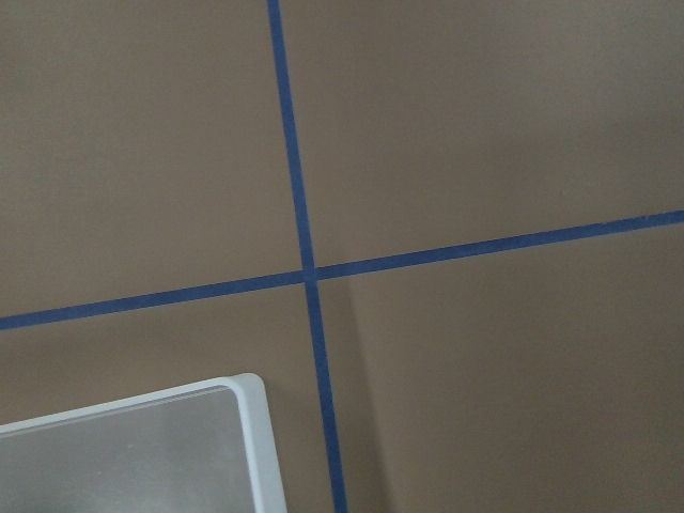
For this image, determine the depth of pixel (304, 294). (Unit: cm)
38.8 cm.
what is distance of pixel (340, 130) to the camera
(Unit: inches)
15.8 in.
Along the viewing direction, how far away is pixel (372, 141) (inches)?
15.7 in.
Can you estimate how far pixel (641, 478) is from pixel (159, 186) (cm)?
43.2 cm.
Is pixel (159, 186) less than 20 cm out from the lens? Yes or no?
No.
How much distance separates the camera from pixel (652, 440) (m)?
0.370 m.
